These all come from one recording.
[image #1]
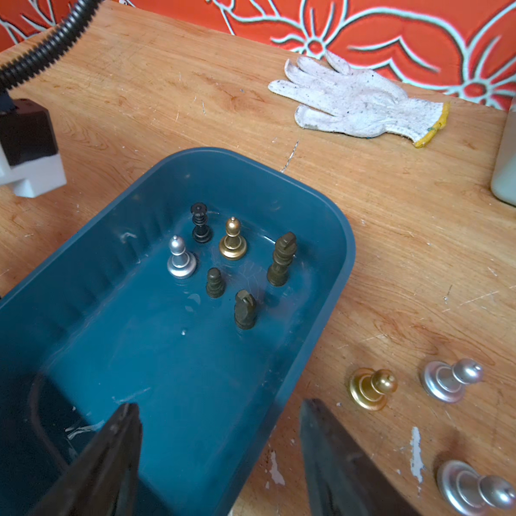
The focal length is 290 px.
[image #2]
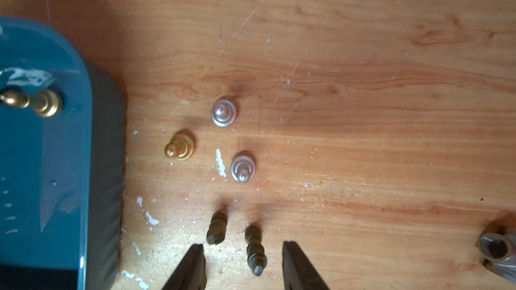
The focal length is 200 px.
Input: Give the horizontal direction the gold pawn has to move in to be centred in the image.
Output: Right
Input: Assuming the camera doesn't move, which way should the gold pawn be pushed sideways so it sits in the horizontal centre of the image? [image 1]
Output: Left
